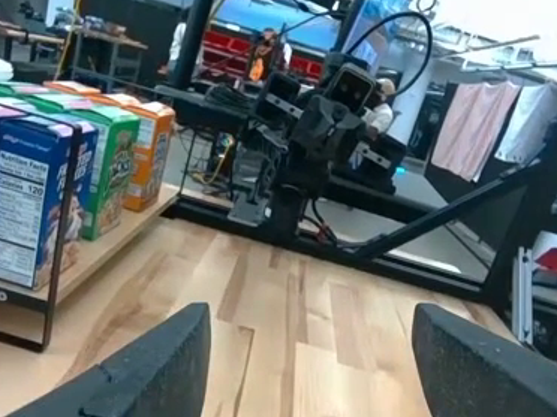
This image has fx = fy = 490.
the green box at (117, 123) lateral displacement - 15.5 cm left
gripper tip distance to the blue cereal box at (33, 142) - 28.2 cm
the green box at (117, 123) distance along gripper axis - 37.1 cm
